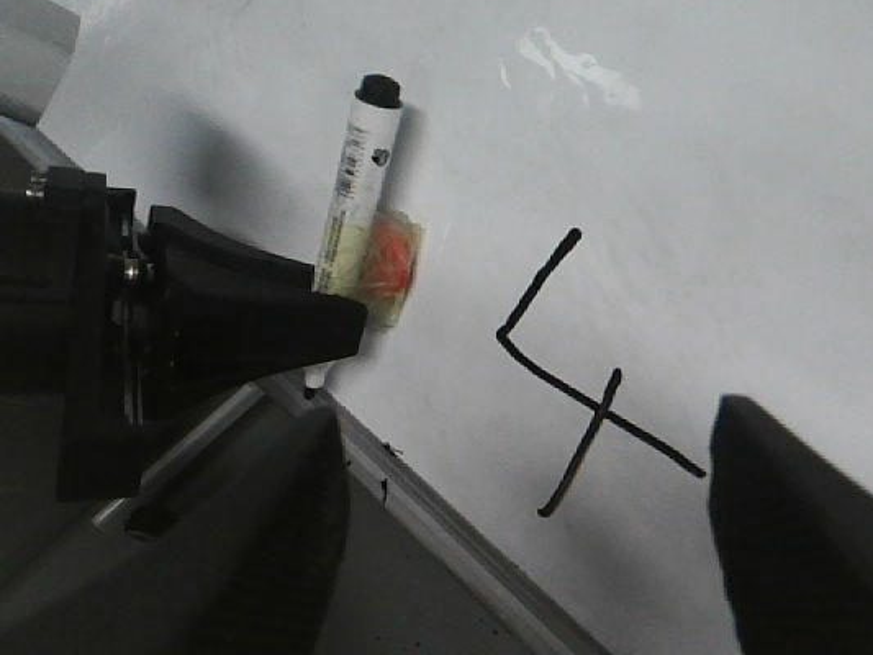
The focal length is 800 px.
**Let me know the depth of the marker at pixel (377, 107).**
27.0 cm

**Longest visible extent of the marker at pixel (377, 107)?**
7.9 cm

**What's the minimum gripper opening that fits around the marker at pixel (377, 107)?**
1.6 cm

